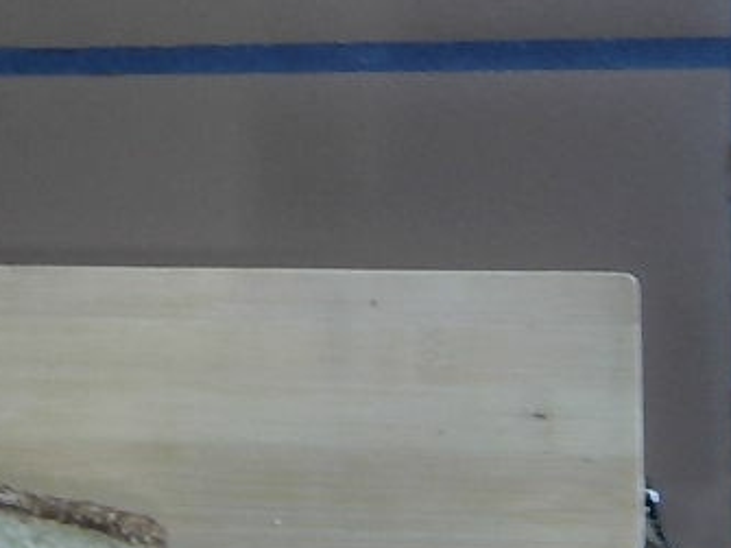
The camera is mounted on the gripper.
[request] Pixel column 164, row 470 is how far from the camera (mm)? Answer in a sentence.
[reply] Measured from the camera, pixel column 164, row 470 is 325 mm away.
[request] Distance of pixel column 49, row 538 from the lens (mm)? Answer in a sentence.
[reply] In this image, the depth of pixel column 49, row 538 is roughly 321 mm.
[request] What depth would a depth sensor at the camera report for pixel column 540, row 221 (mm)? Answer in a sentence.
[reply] The camera is separated from pixel column 540, row 221 by 323 mm.
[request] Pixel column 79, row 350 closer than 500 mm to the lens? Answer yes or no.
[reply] Yes
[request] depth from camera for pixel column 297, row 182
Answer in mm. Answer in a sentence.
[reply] The distance between the lens and pixel column 297, row 182 is 336 mm.
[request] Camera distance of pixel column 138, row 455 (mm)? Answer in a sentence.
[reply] The scene depth at pixel column 138, row 455 is 327 mm.
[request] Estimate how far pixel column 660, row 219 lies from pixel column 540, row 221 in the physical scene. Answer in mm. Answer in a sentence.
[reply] Measured point to point, pixel column 540, row 221 and pixel column 660, row 219 are 38 mm apart.
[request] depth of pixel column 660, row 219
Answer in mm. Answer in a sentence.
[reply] The scene depth at pixel column 660, row 219 is 317 mm.
